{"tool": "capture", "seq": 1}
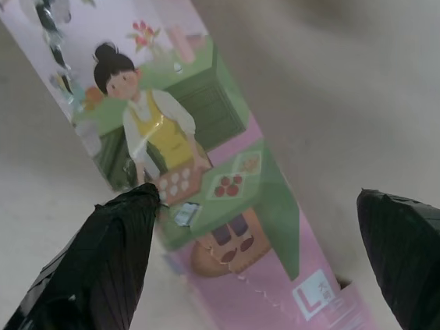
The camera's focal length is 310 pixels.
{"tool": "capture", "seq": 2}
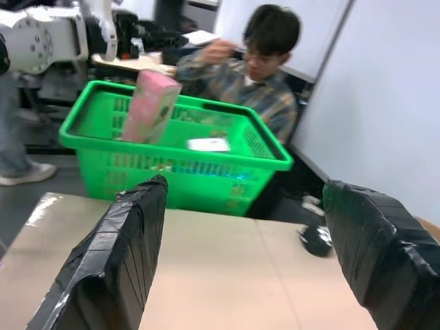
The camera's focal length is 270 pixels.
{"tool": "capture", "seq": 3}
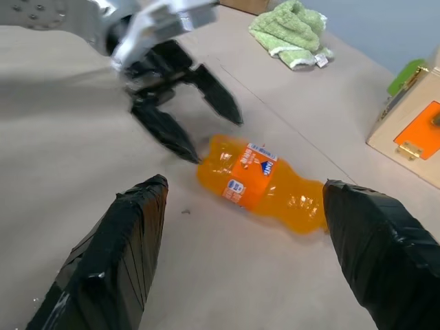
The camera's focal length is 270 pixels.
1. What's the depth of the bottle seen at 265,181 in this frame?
Its depth is about 9.3 inches.
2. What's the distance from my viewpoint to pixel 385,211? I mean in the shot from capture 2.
Around 2.7 inches.
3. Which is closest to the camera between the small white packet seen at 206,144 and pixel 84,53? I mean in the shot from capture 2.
Should be pixel 84,53.
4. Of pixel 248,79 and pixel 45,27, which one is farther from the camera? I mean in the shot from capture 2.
Pixel 248,79 is more distant.
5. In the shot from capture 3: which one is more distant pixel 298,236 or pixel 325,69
Pixel 325,69 is the farther one.
